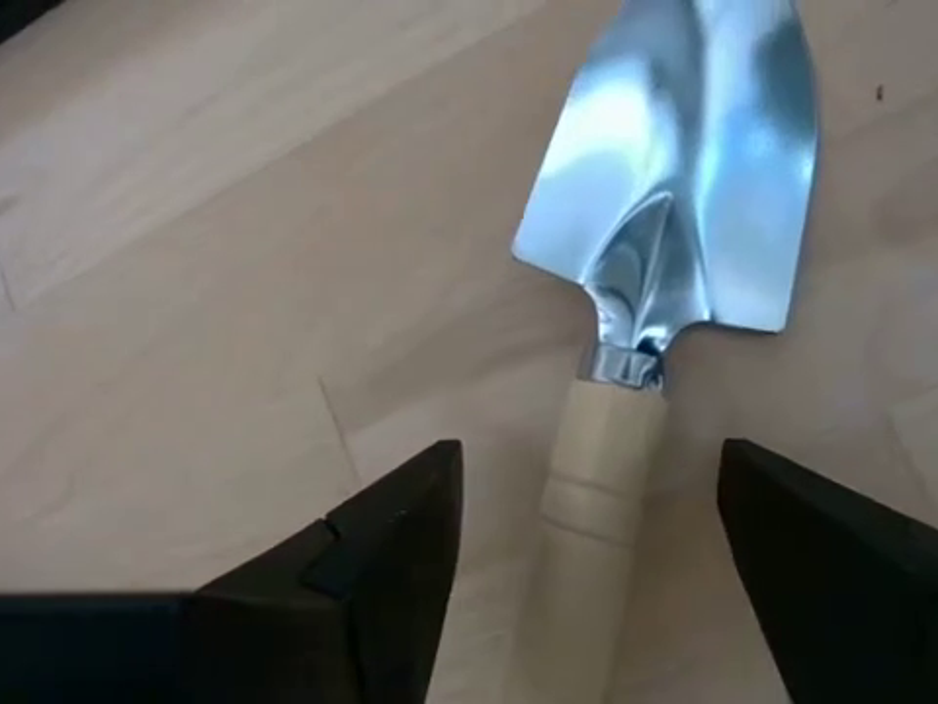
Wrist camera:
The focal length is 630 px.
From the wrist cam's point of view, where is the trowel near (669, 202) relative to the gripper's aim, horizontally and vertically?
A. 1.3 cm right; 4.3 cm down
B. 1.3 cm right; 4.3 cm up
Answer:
B
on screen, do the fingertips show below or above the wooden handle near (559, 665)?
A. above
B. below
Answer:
A
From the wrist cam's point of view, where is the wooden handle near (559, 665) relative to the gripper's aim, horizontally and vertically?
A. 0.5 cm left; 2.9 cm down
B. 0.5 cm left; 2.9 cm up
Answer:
A
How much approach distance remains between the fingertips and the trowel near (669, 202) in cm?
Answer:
1.3 cm
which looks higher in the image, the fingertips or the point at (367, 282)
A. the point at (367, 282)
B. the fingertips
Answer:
A
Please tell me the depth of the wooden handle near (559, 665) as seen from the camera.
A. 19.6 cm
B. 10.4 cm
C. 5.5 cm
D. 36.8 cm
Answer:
B
